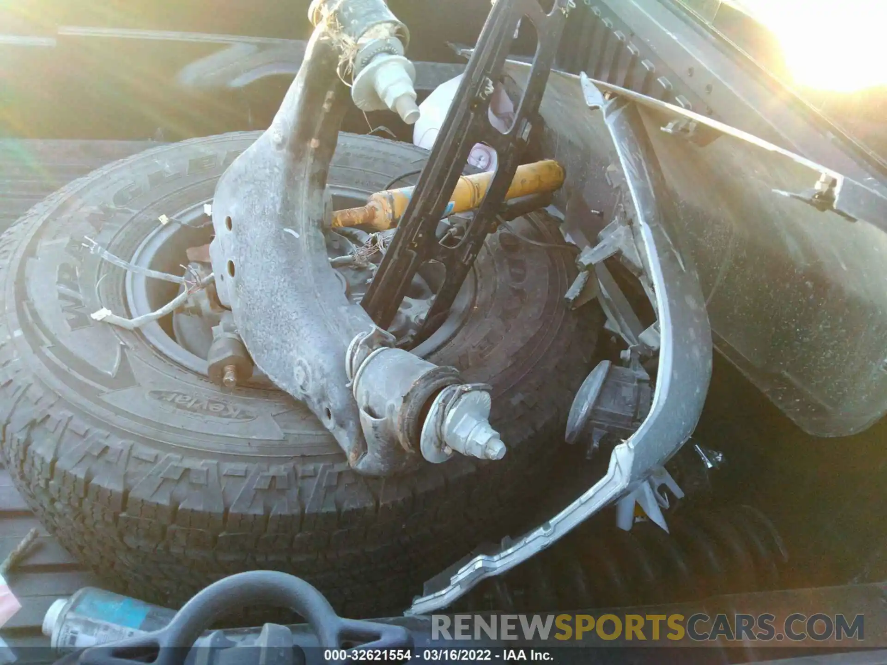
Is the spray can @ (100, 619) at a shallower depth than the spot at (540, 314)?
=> Yes
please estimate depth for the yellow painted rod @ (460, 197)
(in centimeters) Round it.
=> About 109 centimeters from the camera.
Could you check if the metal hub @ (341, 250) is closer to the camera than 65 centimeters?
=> No
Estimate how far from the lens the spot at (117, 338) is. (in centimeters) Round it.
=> 104 centimeters.
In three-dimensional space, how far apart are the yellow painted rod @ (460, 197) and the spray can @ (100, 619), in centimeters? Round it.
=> Roughly 61 centimeters.
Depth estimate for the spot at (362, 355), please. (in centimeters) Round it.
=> Estimated at 88 centimeters.
